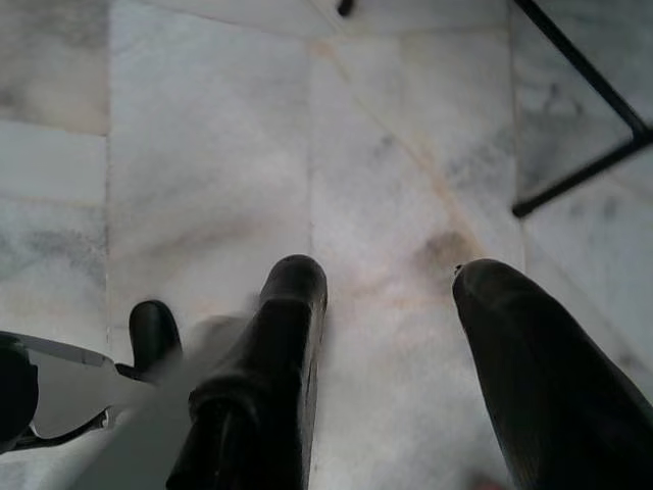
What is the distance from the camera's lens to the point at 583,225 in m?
0.611

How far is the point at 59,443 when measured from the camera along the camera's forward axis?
0.362m

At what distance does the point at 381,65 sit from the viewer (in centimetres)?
62.4

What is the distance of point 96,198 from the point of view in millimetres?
606

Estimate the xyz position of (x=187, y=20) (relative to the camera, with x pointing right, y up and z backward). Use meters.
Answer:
(-0.218, 0.338, -0.621)

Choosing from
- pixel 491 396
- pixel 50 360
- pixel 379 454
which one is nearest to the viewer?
pixel 491 396

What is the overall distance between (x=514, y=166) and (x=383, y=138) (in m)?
0.203

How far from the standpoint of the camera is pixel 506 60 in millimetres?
625

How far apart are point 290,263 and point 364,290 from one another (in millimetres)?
527

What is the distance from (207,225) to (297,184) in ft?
0.481

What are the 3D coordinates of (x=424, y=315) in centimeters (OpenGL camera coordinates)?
(14.2, -10.9, -61.1)

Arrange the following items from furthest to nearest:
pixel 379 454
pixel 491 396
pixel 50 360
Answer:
pixel 379 454
pixel 50 360
pixel 491 396

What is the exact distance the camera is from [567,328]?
0.068 m

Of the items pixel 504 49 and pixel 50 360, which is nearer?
pixel 50 360

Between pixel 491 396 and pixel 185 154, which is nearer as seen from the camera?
pixel 491 396

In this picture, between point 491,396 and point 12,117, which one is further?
point 12,117

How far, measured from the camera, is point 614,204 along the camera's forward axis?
2.004 ft

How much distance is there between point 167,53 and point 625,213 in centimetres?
72.8

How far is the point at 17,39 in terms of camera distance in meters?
0.615

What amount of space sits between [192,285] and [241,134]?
0.777ft

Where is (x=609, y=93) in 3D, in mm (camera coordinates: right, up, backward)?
(341, 182, -500)

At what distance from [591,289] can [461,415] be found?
0.270m

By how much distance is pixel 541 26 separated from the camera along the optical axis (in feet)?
1.635
